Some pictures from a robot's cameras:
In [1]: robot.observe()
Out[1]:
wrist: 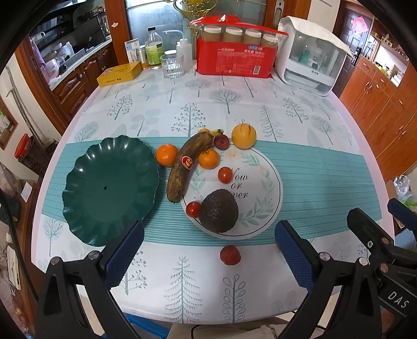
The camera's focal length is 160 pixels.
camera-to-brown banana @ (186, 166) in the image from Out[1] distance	11 inches
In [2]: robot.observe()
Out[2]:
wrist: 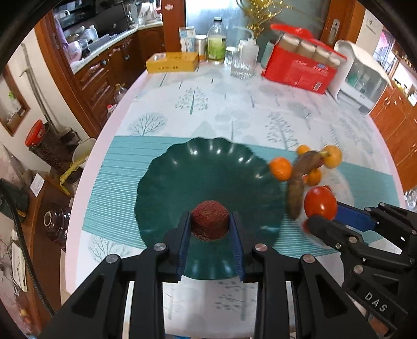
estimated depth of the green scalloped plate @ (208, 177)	11 inches
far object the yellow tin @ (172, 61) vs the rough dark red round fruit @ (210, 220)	The yellow tin
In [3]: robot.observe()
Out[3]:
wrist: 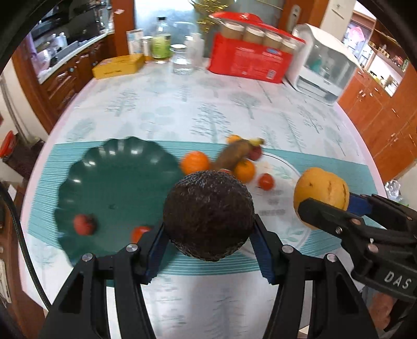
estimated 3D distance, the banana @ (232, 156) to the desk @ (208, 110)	7 inches
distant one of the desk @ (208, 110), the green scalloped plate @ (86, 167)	The desk
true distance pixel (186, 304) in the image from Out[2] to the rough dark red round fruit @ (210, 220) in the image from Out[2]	7 inches
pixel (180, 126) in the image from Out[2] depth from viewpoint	14 inches
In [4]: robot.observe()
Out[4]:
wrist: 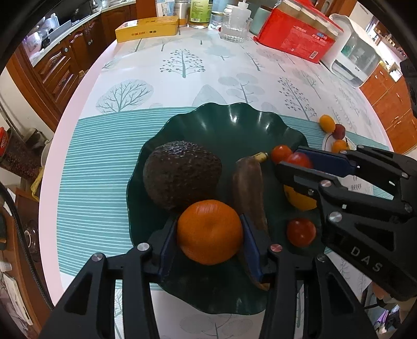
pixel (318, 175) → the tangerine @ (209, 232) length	3 inches
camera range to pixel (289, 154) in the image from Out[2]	13 inches
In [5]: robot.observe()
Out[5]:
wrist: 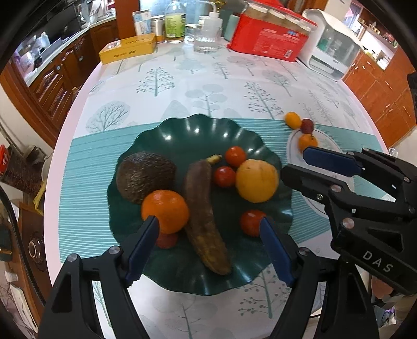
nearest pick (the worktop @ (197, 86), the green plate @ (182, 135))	The green plate
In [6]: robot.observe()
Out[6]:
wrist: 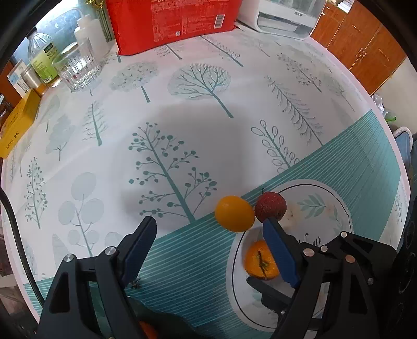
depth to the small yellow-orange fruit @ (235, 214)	5 inches
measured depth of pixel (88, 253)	5 inches
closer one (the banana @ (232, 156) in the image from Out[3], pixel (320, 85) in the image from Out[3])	The banana @ (232, 156) in the image from Out[3]
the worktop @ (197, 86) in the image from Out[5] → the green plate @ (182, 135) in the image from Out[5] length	6 inches
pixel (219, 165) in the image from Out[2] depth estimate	11 inches
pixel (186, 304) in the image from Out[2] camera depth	7 inches
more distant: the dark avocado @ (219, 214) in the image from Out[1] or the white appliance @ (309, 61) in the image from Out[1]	The white appliance
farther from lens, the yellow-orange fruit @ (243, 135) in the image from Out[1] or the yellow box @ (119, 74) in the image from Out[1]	The yellow box
